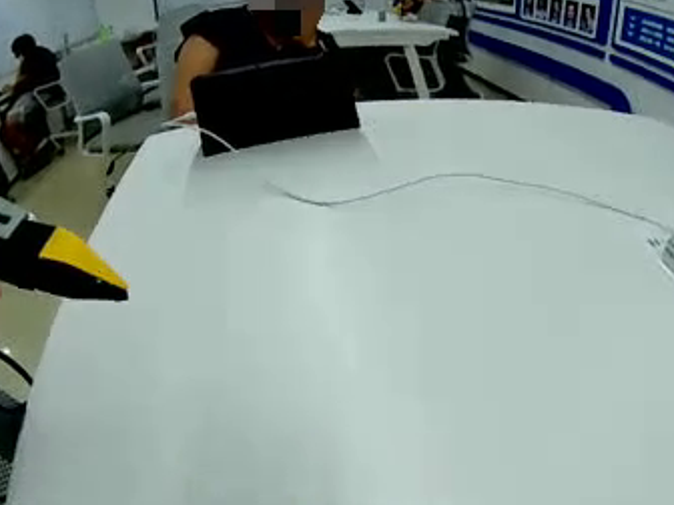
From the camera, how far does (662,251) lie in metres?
0.347

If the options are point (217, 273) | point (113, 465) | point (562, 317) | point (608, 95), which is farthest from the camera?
point (608, 95)

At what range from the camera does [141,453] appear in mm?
208

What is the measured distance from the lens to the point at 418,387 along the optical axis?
0.240m

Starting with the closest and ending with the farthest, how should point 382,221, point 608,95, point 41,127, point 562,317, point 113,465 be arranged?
point 113,465 → point 562,317 → point 382,221 → point 608,95 → point 41,127

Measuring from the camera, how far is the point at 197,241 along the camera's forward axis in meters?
0.383

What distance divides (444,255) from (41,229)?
292mm

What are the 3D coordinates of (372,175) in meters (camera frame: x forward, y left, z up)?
(0.471, -0.039, 0.088)

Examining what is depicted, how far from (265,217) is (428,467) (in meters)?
0.284

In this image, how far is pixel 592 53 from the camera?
2270 mm

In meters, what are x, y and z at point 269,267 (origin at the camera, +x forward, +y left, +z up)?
(0.343, 0.055, -0.012)

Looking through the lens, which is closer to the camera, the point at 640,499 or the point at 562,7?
the point at 640,499

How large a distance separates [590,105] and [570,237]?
2799 millimetres

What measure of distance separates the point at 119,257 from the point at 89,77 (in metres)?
2.042

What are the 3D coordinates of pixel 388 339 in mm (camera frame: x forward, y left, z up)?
(273, -34, -57)

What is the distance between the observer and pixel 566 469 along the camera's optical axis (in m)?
0.185

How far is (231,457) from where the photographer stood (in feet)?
0.681

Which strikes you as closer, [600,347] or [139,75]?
[600,347]

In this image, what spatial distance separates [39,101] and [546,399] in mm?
4004

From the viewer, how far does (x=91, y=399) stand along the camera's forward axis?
9.46 inches

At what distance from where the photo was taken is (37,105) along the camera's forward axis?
284.3 centimetres

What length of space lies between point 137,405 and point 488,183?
16.11 inches

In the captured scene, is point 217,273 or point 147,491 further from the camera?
point 217,273
